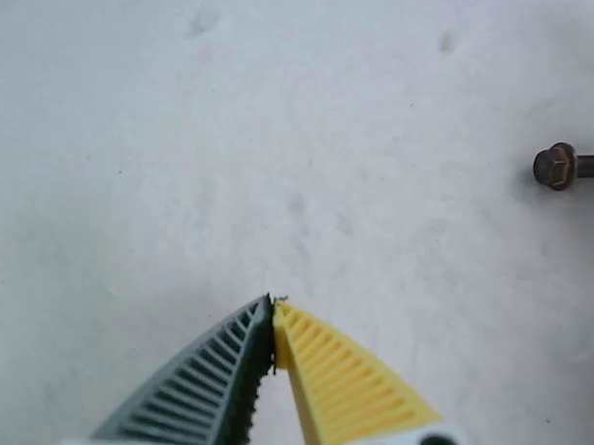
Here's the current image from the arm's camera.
Input: What distance is the surface at (112, 211) from the camera at? Roughly is fine.
Output: 20 cm
Input: the camera and the surface at (412, 46) less than 10 cm apart? Yes or no?
Output: no
Input: How do the surface at (306, 101) and the surface at (419, 272) compare, which is closer to the camera?
Output: the surface at (419, 272)
Input: At what distance from the camera does the surface at (187, 184) appear? Roughly is fine.
Output: 21 cm
Input: I want to know how far the surface at (299, 355) is from the camera. Roughly is fine.
Output: 11 cm
Input: Depth reading at the surface at (85, 142)? Roughly is fine.
Output: 22 cm
